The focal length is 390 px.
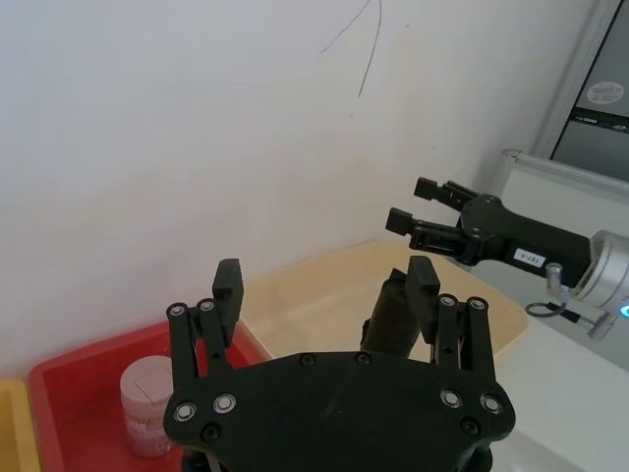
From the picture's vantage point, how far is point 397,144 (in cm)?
57.8

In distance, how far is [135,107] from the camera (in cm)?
31.0

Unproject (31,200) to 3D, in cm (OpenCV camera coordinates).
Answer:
(-20.9, -2.7, 28.4)

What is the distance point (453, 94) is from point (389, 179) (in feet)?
0.556

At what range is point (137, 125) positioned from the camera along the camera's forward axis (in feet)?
1.039

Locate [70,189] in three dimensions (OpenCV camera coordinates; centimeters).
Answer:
(-19.0, -3.7, 30.0)

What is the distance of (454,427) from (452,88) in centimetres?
60.5

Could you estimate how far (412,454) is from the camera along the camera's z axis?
0.294 feet

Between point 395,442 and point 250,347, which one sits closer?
point 395,442

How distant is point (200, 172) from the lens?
377 millimetres

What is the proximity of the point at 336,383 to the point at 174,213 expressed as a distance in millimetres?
311

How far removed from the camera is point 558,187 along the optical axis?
75.5cm

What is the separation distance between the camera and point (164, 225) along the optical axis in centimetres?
37.4

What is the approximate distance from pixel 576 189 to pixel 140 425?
0.810 meters

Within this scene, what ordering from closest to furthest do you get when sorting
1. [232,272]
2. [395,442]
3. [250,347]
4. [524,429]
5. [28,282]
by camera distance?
[395,442]
[232,272]
[28,282]
[250,347]
[524,429]

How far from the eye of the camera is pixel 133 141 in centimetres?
32.0

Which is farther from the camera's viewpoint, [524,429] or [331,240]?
[331,240]

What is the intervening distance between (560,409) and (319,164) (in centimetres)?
44.2

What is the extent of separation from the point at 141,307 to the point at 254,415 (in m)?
0.335

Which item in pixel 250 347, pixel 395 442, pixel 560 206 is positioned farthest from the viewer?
pixel 560 206

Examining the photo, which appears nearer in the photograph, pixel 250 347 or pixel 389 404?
pixel 389 404

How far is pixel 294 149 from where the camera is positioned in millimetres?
453

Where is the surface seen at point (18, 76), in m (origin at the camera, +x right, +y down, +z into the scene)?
(-0.194, -0.106, 0.251)
